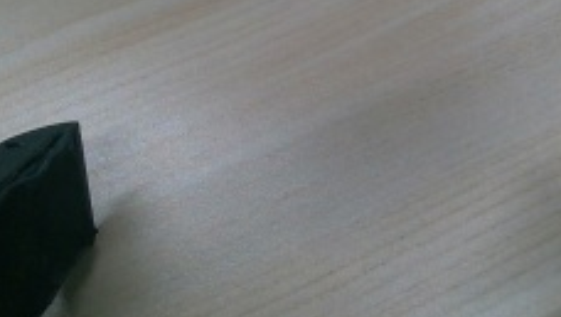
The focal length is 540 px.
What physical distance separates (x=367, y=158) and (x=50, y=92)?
0.069m

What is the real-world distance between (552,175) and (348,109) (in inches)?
1.67

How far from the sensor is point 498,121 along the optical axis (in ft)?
0.355

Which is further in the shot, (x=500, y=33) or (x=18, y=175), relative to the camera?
(x=500, y=33)

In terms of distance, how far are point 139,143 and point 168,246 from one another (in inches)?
0.88

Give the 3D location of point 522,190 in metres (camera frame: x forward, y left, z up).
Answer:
(0.103, -0.047, -0.006)

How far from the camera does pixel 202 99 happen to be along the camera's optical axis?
4.45 inches

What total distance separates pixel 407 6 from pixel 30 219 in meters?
0.089

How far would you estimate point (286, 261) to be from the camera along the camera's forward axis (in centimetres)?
10.0

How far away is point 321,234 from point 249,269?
0.015 m

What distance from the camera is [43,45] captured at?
0.120 meters

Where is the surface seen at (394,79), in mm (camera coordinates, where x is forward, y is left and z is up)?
(113, -25, 17)

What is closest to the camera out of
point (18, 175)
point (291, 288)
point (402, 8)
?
point (18, 175)

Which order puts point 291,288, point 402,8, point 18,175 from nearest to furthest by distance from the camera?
point 18,175
point 291,288
point 402,8

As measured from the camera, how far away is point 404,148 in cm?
10.7

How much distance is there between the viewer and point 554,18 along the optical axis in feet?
0.382

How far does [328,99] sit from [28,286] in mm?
65

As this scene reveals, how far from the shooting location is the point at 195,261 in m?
0.101

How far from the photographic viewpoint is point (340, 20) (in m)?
0.119

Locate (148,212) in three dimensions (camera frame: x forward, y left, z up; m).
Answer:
(0.105, 0.025, -0.010)

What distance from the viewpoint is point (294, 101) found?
0.367ft

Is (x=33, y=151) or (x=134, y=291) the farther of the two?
(x=134, y=291)

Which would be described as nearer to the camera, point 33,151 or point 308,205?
point 33,151
